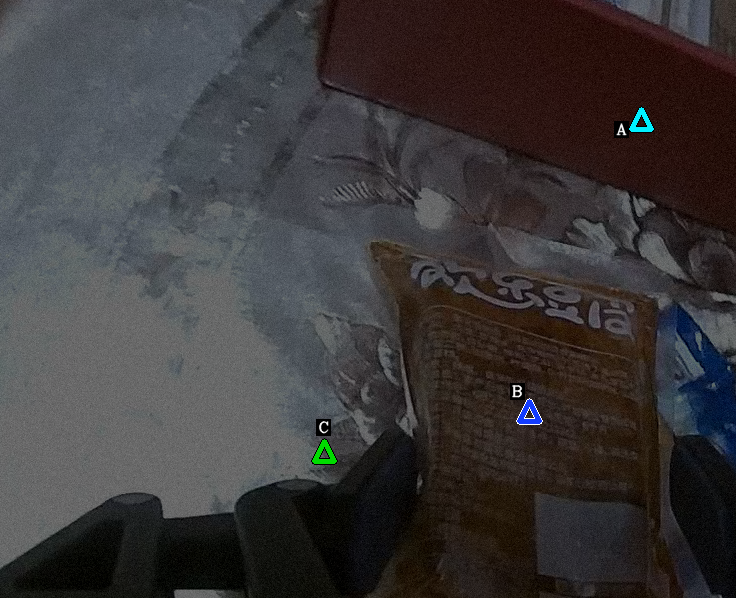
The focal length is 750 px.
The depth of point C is 7.6 inches.
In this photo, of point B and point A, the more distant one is point A.
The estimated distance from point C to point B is 2.5 inches.
